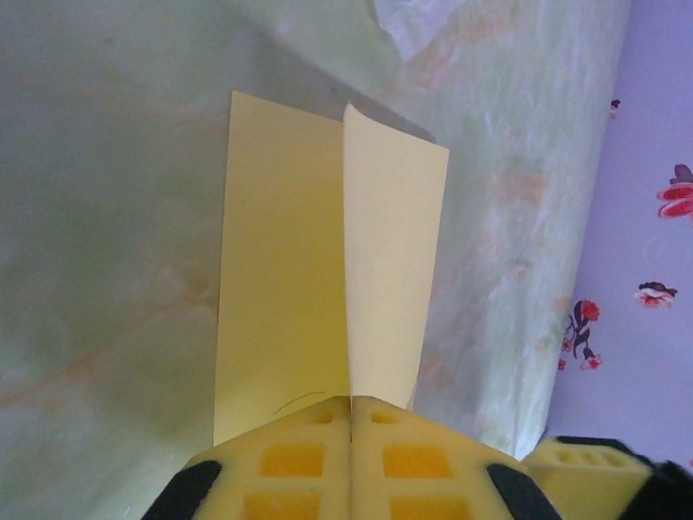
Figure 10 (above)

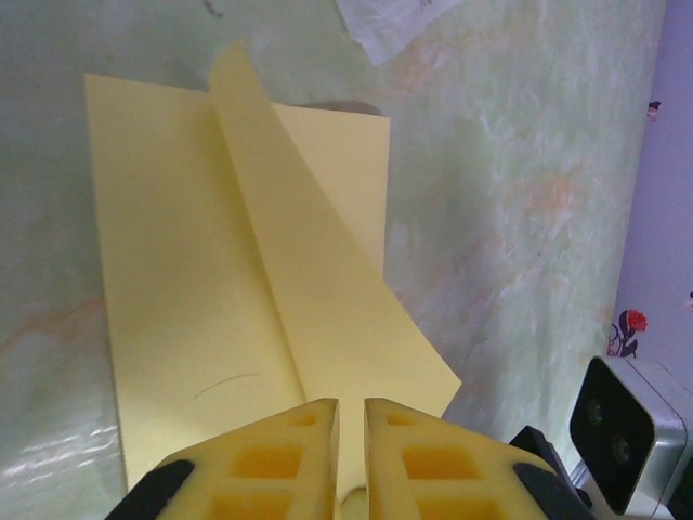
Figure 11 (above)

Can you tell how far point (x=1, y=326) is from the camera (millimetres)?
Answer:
About 81 millimetres.
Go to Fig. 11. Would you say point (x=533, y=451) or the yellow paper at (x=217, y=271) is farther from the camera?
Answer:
Point (x=533, y=451) is deeper.
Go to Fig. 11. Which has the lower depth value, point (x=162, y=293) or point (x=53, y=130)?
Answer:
Point (x=53, y=130) is the nearer one.
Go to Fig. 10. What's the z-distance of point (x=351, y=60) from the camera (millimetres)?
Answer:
It's 114 millimetres away.
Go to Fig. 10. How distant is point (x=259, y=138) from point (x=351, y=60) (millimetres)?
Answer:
Roughly 39 millimetres.
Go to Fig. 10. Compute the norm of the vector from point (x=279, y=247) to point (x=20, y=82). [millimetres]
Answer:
approx 59 millimetres
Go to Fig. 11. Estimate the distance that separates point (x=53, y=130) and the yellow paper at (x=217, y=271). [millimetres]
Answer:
Looks like 48 millimetres.
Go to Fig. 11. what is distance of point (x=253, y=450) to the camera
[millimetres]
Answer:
Around 71 millimetres.
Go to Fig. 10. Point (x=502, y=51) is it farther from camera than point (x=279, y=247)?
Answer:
Yes.
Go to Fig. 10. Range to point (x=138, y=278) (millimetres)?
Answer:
It's roughly 77 millimetres from the lens.
